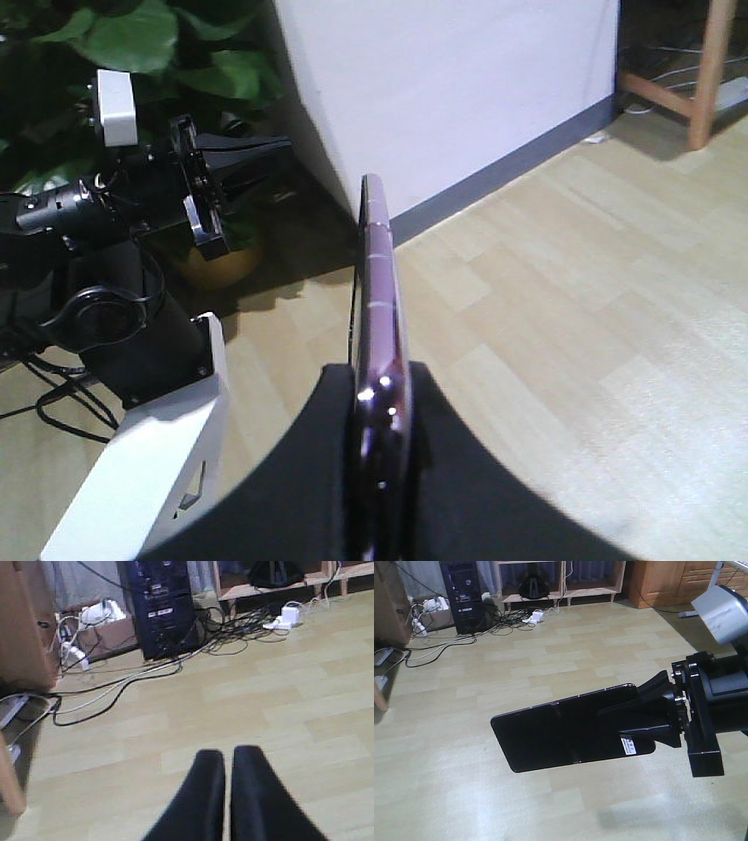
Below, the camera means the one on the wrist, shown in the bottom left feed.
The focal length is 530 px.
Question: If I'm looking through this camera, how far away is the point at [212, 681]?
Answer: 2.09 m.

Question: What's the distance to the point at [122, 699] from the camera position?
Answer: 2.08 m.

Question: Give me the depth of the point at [192, 752].
Answer: 1.71 m.

Question: Can you tell how far the point at [12, 802] is from the camera?
Answer: 1.57 m.

Question: Is the point at [331, 588] less than 5 m out from the lens?
Answer: Yep.

Question: From this vantage point, how far off is the point at [246, 650]?
Answer: 2.27 m.

Question: What distance separates the point at [70, 694] from the camera?
Answer: 2.17 m.

